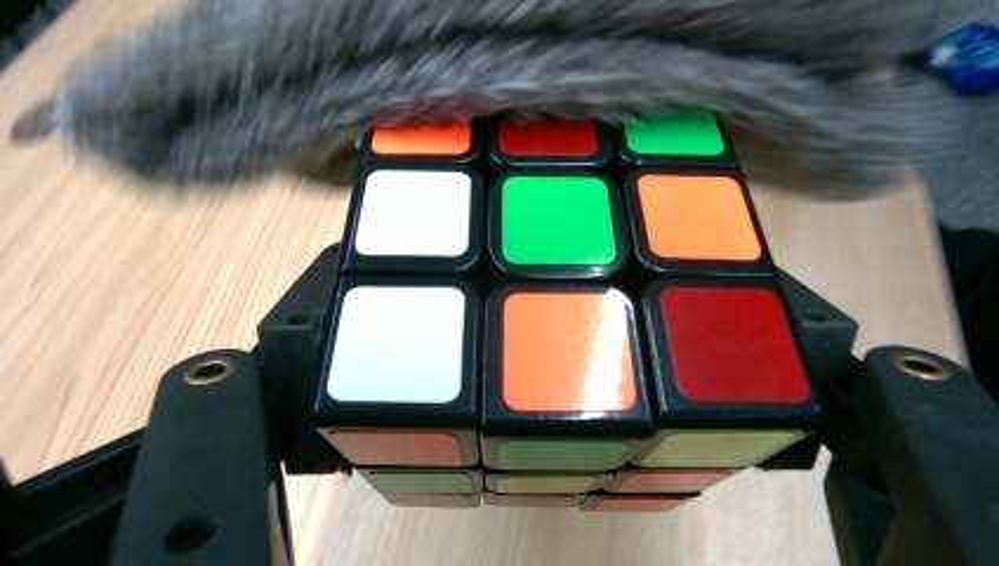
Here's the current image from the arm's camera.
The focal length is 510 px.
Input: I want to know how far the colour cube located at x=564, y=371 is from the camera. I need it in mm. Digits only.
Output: 67
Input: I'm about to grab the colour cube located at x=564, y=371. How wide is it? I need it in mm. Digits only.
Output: 63
